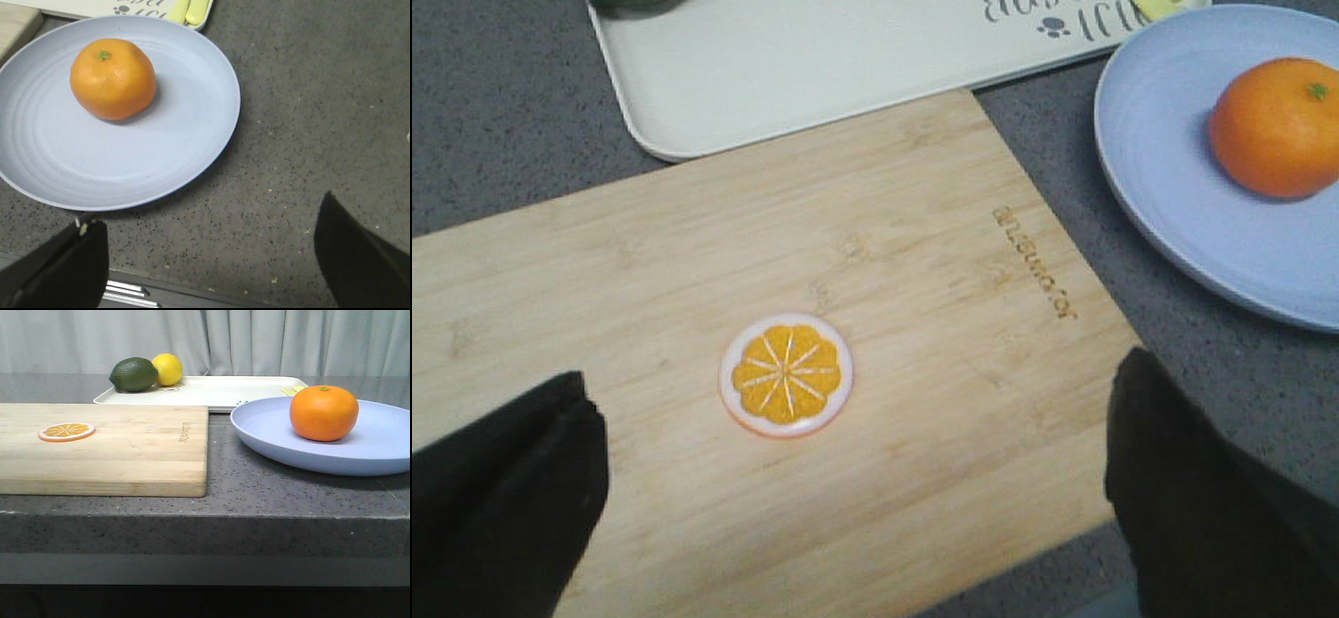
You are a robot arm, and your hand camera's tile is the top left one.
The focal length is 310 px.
**Question:** open gripper how much for the orange at (112,78)? Report lengths in cm.
**Answer:** The estimated width of the orange at (112,78) is 7.1 cm.

